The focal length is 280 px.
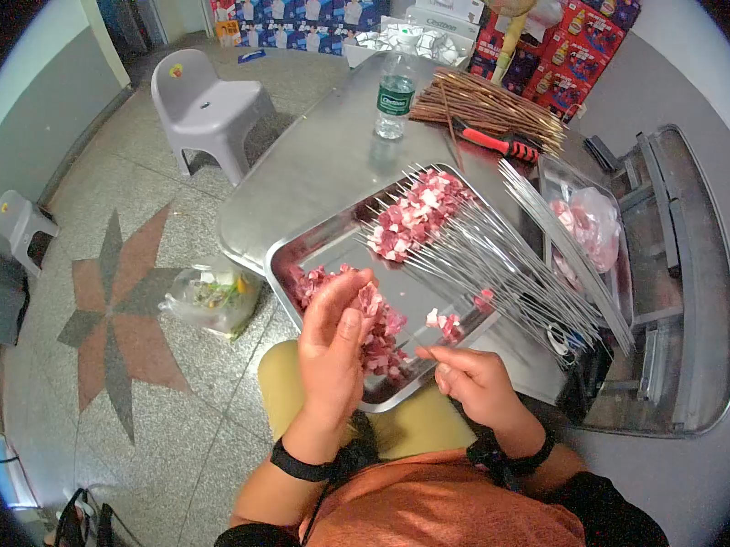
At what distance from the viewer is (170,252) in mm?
943

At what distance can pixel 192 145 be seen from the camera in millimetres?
938

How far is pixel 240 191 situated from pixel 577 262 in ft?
2.038

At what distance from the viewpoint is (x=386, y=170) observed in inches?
22.37

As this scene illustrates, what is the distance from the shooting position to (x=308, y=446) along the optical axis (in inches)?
8.79

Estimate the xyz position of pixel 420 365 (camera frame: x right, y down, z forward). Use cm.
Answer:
(7.5, 12.5, 36.2)

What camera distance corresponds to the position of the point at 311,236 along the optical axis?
1.409ft

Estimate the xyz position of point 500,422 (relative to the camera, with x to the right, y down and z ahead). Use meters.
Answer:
(0.133, 0.147, 0.225)

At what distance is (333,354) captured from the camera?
0.221 meters

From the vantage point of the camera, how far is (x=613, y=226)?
14.30 inches

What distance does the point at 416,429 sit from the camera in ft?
1.245

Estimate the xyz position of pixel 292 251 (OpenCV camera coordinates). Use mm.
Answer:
(-111, -34, 417)

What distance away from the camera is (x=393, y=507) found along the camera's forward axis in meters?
0.210
